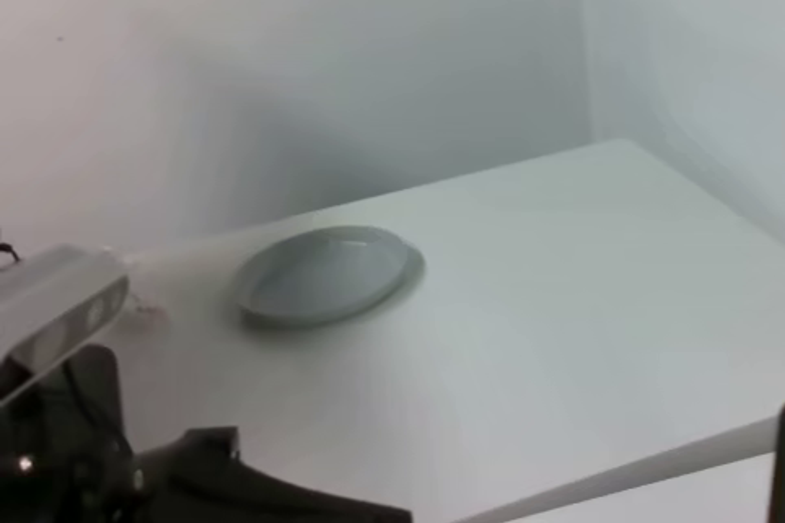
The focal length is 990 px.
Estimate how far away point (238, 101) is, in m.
1.151
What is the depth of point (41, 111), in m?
1.094
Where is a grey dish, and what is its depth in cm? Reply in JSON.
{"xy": [328, 271], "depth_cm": 93.9}
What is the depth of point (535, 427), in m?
0.714
